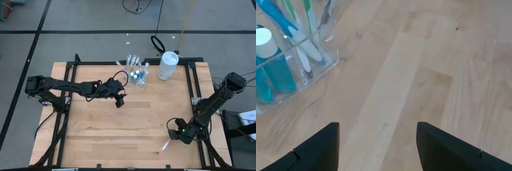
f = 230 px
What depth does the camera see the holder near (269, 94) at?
Around 10.6 in
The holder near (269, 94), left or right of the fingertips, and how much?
Left: 4.4 in
